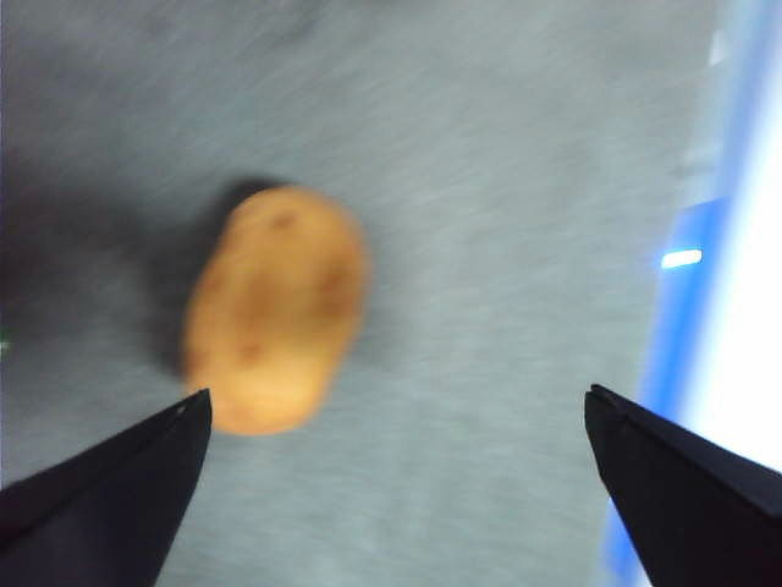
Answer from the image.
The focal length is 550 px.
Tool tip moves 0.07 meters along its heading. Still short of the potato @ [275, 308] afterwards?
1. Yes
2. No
2.
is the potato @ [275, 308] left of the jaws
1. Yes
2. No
1.
